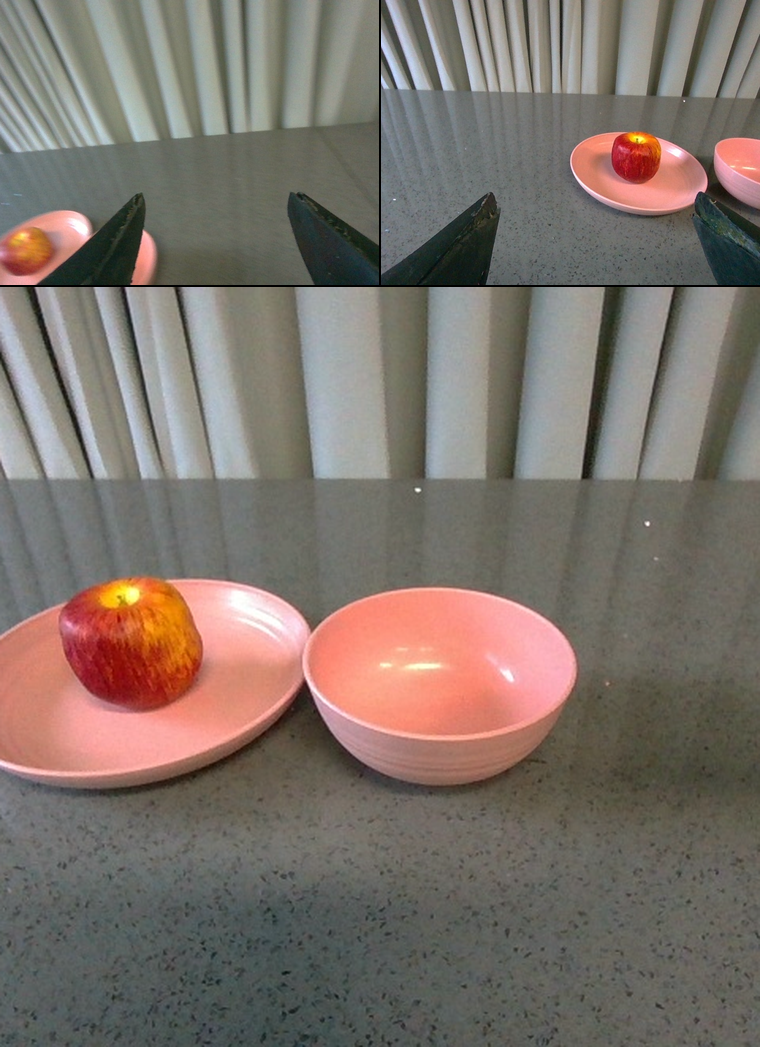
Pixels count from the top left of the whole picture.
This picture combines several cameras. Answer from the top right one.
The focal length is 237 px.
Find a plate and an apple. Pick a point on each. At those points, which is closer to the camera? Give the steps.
Plate: at (600, 172), depth ≈ 36.8 cm
Apple: at (635, 157), depth ≈ 31.0 cm
Comparison: 31.0 < 36.8
Closer: apple
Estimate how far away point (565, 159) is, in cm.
41.1
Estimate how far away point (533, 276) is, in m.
0.227
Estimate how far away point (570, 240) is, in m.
0.264
